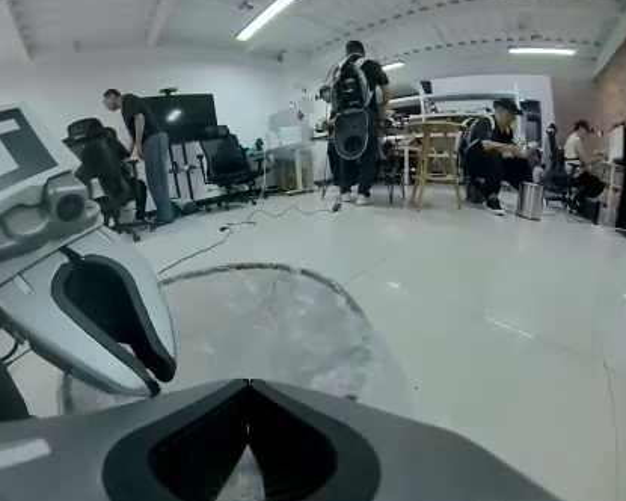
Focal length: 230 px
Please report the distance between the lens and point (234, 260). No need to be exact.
1.0 metres
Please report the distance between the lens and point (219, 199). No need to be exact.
3.4 metres
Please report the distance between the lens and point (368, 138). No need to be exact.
2.0 metres
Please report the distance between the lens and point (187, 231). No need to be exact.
1.7 metres
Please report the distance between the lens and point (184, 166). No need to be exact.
2.9 metres
